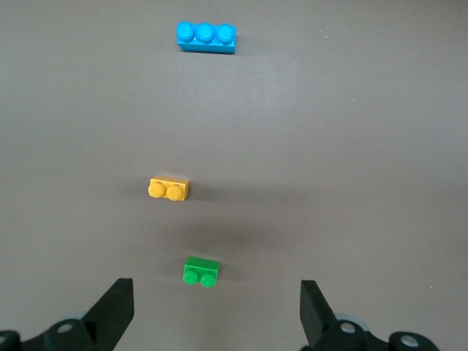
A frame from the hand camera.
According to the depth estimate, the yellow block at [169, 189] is 486 mm from the camera.
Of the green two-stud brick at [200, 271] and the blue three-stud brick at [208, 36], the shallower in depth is the blue three-stud brick.
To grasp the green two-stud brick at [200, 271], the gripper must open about 64 mm.
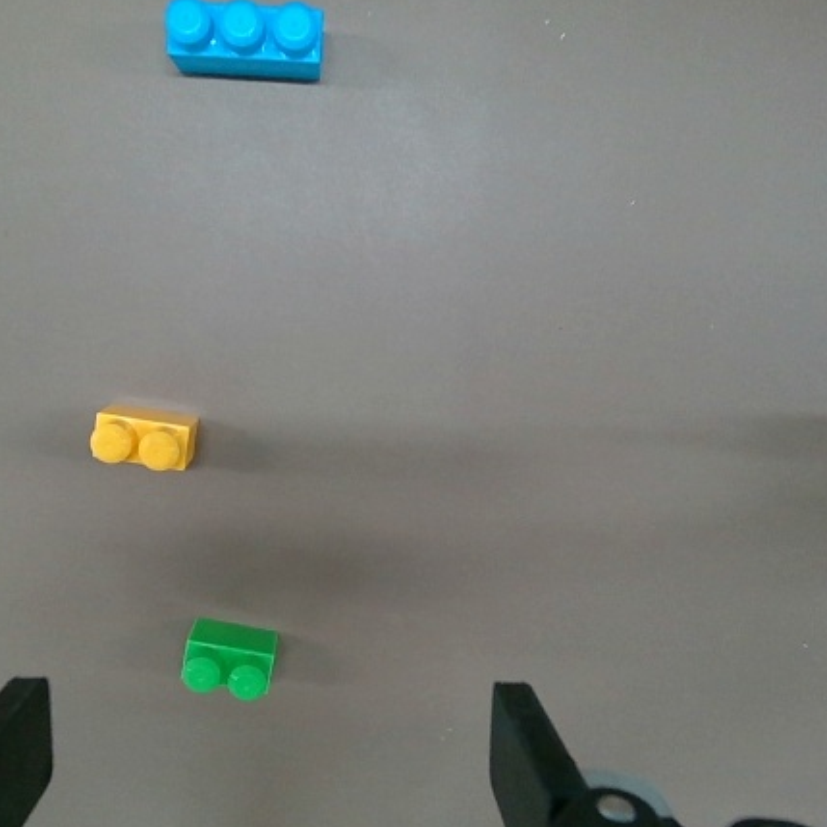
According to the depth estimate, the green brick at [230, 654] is 526 mm from the camera.
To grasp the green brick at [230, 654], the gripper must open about 65 mm.
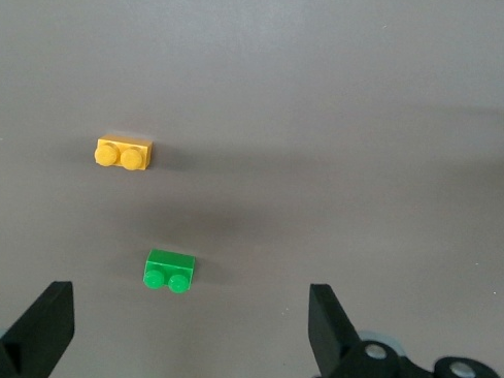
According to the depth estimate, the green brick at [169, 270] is 525 mm from the camera.
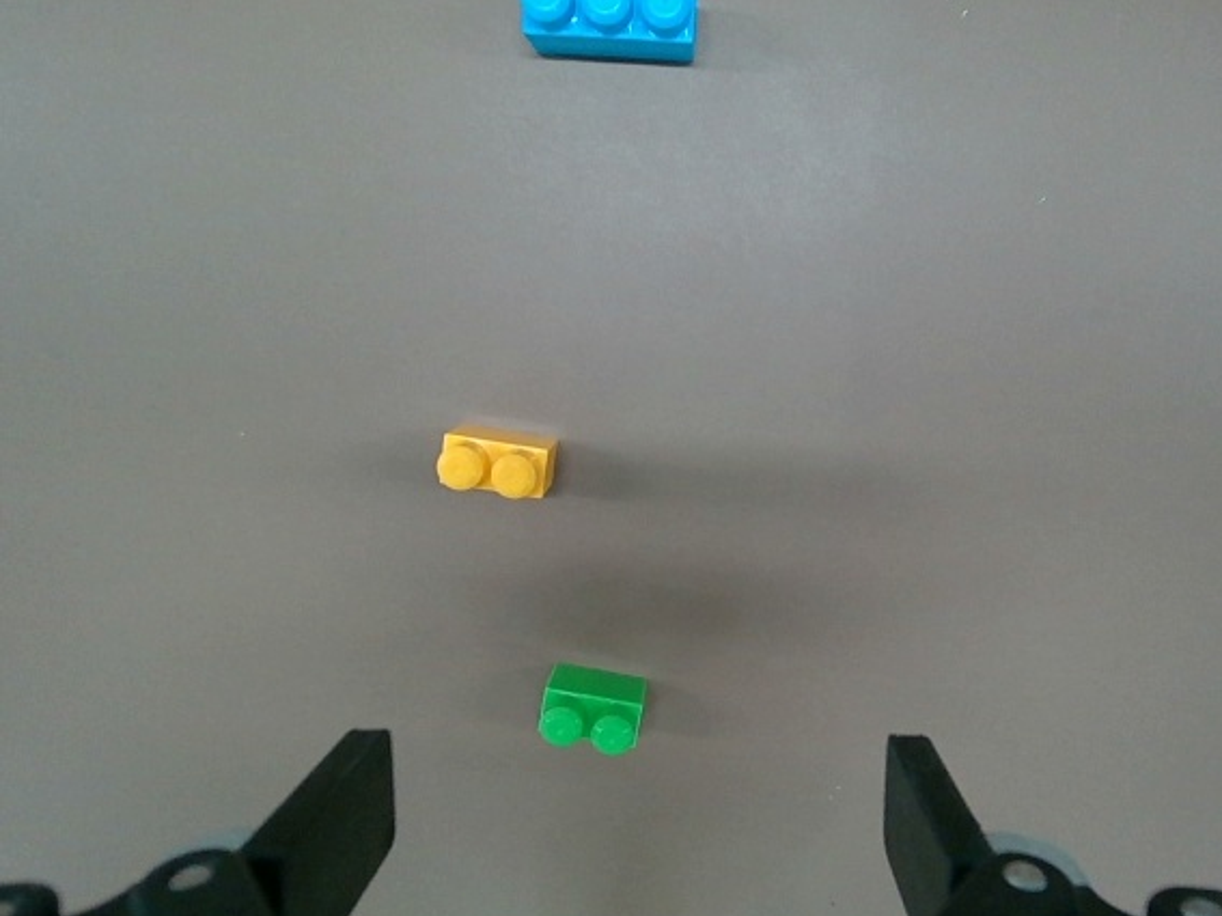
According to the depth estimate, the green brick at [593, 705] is 525 mm from the camera.
